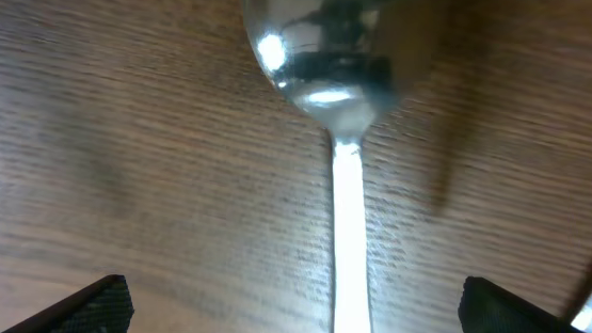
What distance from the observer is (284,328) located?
0.438 feet

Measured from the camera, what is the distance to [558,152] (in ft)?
0.32

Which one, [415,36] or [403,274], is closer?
[415,36]

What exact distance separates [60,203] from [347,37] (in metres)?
0.10

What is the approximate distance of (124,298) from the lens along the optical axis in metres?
0.09

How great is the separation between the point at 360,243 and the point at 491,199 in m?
0.04

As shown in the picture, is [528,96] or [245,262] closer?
[528,96]

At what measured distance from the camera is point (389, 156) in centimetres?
10.0

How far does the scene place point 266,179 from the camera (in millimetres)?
104

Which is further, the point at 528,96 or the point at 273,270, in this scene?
the point at 273,270

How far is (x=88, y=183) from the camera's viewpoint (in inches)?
4.16

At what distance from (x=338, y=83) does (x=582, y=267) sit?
0.363ft

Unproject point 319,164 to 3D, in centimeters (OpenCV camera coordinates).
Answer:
(0.7, 0.0, 10.2)

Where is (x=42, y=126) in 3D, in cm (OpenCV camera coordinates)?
(-7.3, -1.1, 9.8)

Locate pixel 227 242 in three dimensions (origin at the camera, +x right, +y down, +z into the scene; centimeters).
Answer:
(-2.3, 2.5, 11.5)

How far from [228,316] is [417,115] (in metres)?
0.10

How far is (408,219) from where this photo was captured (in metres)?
0.11

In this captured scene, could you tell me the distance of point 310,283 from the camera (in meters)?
0.12

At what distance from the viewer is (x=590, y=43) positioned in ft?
0.28

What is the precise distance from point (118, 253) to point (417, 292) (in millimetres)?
106

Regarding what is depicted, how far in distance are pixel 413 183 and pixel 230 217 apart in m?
0.06
